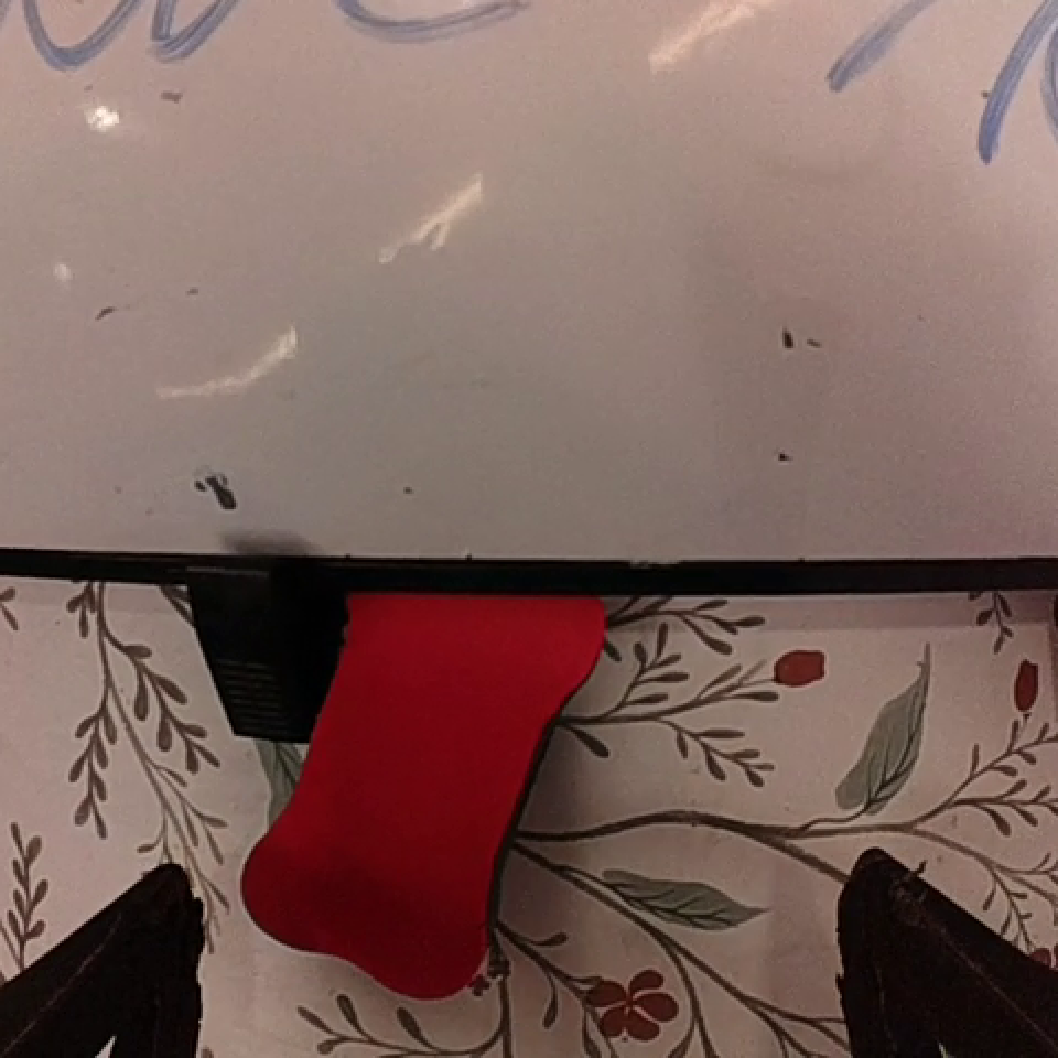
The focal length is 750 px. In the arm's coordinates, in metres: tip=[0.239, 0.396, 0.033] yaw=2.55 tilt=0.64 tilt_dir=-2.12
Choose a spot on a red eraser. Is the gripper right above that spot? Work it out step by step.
Red eraser: at (422, 783)
Spot straight below the gripper: (525, 865)
Gap right in the image ≈ -0.014 m
Gap up in the image ≈ 0.017 m
Image right, in the arm's axes = (cos(yaw), sin(yaw)) = (cos(2.55), sin(2.55)) = (-0.830, 0.558)
Image up, in the arm's axes = (-sin(yaw), cos(yaw)) = (-0.558, -0.830)
Move = gap right · image right + gap up · image up = -0.014 · (-0.830, 0.558) + 0.017 · (-0.558, -0.830) = (0.002, -0.022) m
Target = tip + move = (0.239, 0.396) + (0.002, -0.022) = (0.241, 0.374) m
Length of the move = √(0.002² + (-0.022)²) = 0.022 m
Lined up (within 0.02 m)? 0.022 ≥ 0.02, so no
